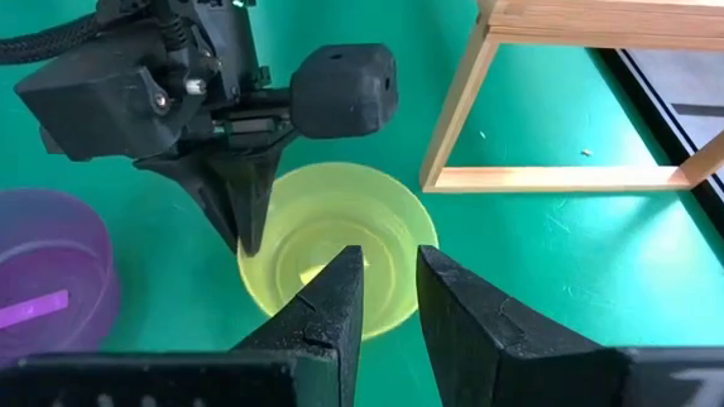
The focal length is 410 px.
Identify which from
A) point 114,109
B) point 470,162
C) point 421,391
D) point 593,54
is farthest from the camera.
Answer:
point 593,54

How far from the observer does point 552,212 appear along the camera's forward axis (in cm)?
32.3

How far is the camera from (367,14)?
1.469 feet

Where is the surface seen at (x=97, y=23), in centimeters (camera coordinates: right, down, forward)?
(-11.4, -7.8, 17.2)

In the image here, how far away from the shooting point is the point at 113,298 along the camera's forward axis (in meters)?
0.230

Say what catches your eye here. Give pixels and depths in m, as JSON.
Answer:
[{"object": "lime bowl", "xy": [335, 225], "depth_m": 0.271}]

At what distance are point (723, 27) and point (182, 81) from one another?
0.864 ft

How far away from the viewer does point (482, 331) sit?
6.7 cm

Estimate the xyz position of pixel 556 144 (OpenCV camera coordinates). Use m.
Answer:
(0.175, -0.053, 0.368)

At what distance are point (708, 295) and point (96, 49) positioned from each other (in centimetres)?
40.4

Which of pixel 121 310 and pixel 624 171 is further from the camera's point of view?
pixel 624 171

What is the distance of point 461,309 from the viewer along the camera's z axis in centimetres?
7.4

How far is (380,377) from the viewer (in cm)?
24.0

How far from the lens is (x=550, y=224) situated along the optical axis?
1.040ft

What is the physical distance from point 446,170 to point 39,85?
0.849 ft

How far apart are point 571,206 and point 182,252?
0.296 meters

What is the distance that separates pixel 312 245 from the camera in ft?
0.881

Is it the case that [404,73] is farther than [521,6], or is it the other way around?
[404,73]
